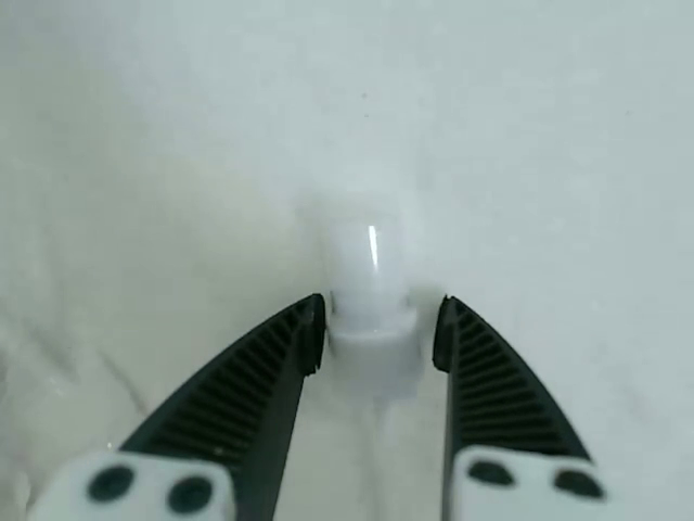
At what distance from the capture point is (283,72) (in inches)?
5.22

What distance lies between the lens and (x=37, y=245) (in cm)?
14.9

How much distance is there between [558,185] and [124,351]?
0.144m

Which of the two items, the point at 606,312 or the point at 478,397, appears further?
the point at 606,312

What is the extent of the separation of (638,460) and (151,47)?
0.197m

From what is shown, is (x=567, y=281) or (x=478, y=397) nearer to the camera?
(x=478, y=397)

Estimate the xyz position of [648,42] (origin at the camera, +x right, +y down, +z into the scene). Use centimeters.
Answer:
(7.7, -5.7, 12.8)

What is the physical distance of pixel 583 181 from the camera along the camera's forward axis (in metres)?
0.139

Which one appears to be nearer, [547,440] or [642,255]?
[547,440]

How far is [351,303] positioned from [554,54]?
0.086 meters

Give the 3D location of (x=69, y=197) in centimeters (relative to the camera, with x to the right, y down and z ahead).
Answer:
(-8.4, -1.9, 14.5)

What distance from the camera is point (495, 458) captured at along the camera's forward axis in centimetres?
7.9

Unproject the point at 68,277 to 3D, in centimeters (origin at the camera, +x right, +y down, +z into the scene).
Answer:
(-8.9, 0.5, 15.3)

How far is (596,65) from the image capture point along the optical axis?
0.130 m

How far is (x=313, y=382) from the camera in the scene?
159 millimetres

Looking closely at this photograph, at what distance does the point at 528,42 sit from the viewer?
0.128m

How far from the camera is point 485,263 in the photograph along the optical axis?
147mm

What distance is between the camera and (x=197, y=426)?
90 mm

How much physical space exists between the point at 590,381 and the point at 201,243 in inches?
5.10

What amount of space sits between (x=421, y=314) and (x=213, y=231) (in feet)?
0.224

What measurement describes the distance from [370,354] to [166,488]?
7.6 centimetres
